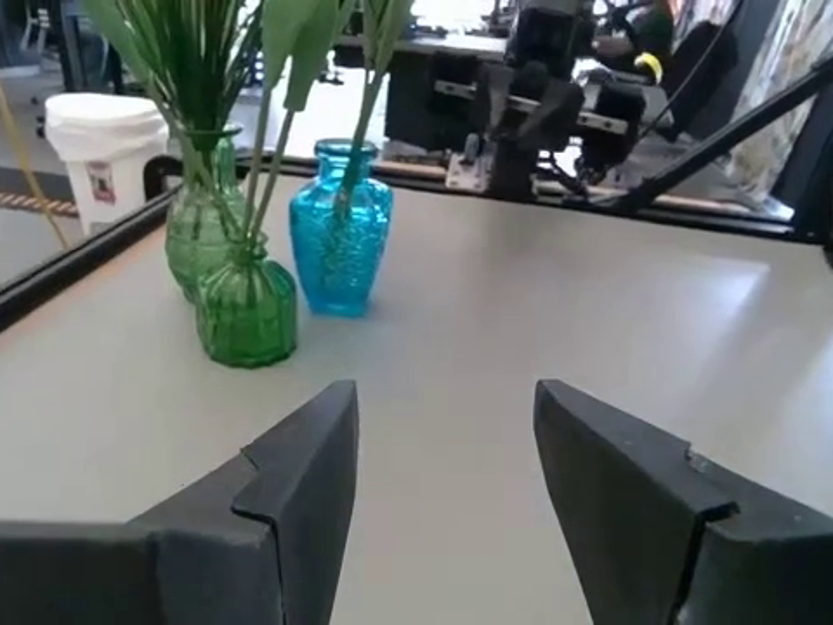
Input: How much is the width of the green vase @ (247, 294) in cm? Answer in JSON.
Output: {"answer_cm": 6.4}
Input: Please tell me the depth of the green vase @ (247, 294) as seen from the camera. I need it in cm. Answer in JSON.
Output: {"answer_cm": 36.2}
